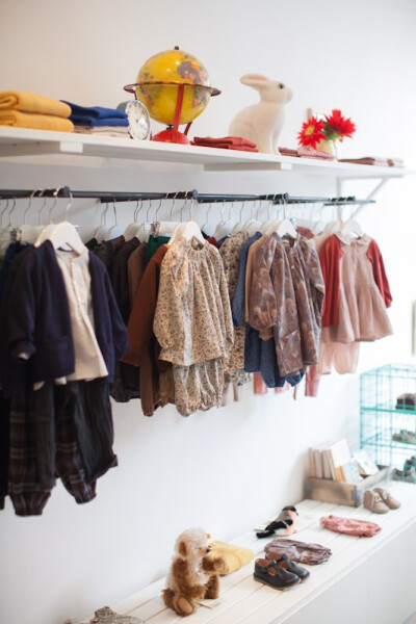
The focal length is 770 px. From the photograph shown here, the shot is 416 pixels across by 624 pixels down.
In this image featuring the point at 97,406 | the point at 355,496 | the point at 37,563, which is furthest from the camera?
the point at 355,496

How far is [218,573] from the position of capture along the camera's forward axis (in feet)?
9.12

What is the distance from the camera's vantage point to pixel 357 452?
12.5ft

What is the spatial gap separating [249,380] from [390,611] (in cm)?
119

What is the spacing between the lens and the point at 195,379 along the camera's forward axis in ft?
7.79

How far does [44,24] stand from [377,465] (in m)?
2.56

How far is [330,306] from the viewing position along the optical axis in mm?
3146

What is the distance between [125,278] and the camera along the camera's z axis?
2.37 metres

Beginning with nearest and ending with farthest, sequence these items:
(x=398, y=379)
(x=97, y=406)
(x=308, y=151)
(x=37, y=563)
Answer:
(x=97, y=406) → (x=37, y=563) → (x=308, y=151) → (x=398, y=379)

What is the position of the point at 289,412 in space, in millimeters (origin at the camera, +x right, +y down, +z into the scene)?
(379, 466, 3598)

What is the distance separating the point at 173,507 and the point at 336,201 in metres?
1.46

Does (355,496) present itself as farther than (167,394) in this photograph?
Yes

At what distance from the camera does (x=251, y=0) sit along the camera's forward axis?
3238mm

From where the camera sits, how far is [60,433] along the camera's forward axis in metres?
2.00

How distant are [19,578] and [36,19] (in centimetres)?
176

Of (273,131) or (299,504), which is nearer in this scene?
(273,131)

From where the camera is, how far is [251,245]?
2.71m

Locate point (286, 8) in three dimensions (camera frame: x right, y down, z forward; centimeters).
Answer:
(35, -134, 343)

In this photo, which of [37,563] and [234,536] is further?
[234,536]

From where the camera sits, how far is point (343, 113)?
3.82 meters

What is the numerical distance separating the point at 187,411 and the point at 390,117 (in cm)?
250

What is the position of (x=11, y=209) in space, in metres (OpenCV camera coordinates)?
(-0.56, -0.29, 2.21)

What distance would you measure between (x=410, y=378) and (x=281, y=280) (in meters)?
1.46
